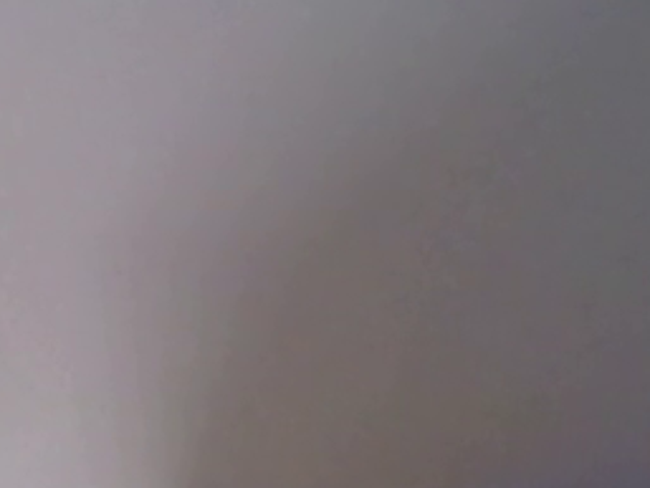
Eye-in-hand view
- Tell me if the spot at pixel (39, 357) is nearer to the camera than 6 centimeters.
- nope
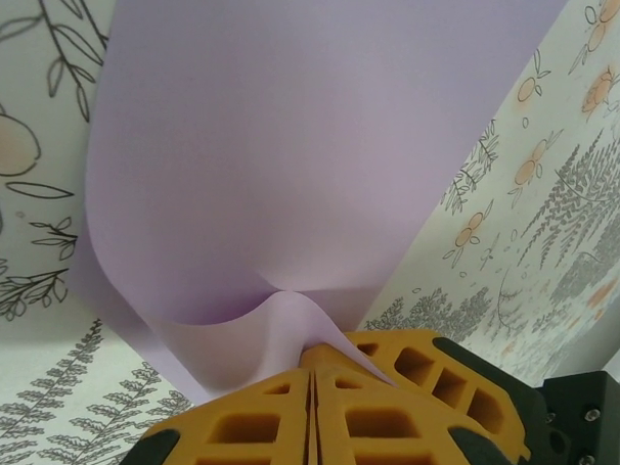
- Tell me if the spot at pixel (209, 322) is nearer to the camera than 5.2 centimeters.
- nope
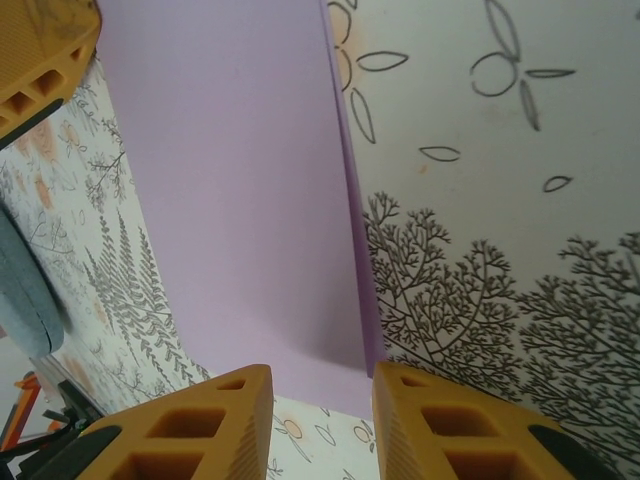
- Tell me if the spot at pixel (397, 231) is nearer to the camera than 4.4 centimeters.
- nope
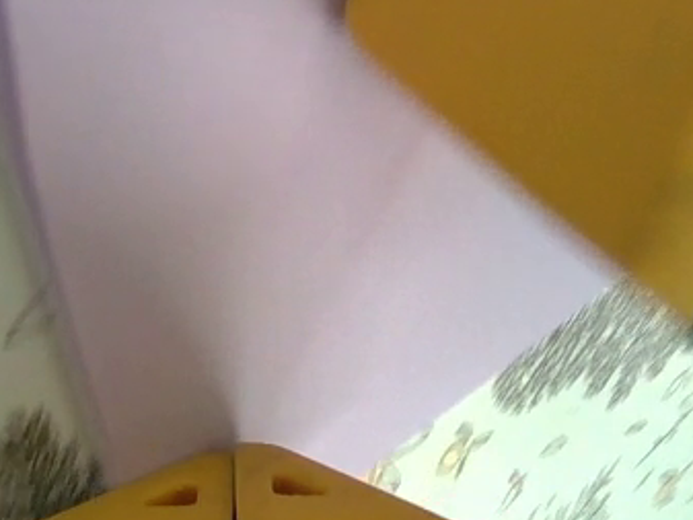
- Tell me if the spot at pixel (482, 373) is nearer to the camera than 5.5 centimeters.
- nope
